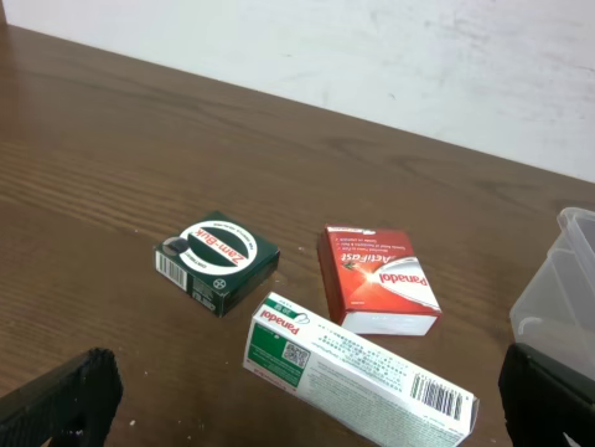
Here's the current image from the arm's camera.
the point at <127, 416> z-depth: 21cm.
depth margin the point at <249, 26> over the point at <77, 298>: 28cm.
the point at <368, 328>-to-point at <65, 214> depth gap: 4cm.
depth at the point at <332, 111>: 59cm.
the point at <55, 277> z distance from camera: 27cm.
